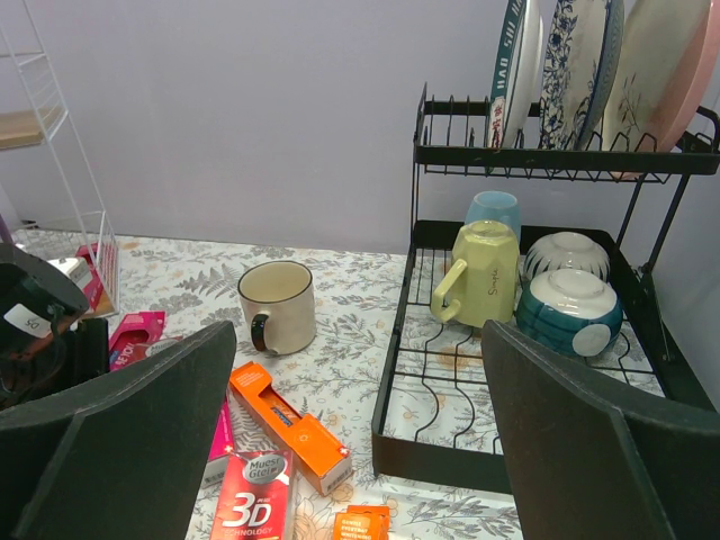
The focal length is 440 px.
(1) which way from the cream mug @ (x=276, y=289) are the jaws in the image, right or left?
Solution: right
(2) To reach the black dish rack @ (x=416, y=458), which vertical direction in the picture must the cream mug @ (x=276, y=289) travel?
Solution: down
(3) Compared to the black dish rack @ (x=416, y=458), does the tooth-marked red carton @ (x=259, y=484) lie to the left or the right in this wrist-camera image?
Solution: left
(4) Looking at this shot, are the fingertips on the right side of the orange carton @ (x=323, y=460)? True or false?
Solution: true
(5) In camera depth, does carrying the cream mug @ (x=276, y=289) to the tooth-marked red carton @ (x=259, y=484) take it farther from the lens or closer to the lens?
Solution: closer
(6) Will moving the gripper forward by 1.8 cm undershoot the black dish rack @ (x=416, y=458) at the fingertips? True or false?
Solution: true
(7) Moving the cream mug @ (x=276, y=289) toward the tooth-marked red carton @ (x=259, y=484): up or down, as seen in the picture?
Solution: down
